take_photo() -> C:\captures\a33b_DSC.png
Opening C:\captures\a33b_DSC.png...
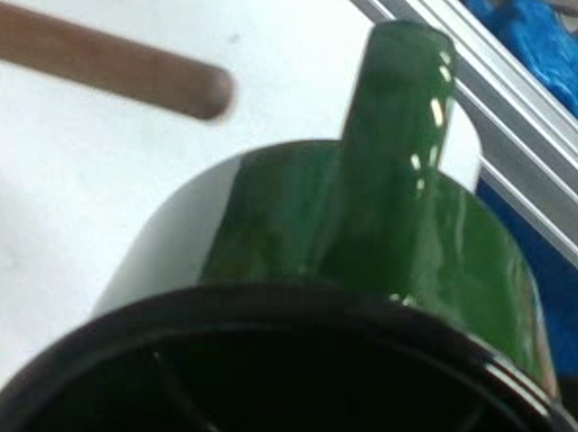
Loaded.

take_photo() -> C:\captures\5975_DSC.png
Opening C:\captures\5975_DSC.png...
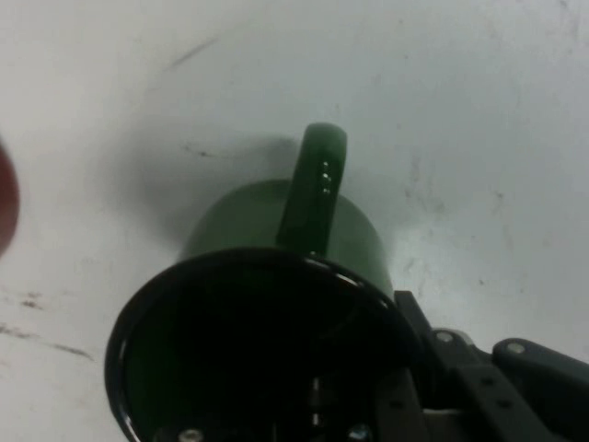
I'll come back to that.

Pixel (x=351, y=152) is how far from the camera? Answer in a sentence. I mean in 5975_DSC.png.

Pixel (x=351, y=152) sits about 22 centimetres away.

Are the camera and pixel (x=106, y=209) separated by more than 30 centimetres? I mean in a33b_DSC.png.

yes

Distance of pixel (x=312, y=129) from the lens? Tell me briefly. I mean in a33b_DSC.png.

About 53 centimetres from the camera.

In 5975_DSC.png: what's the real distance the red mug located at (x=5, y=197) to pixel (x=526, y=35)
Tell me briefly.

Roughly 21 centimetres in a straight line.

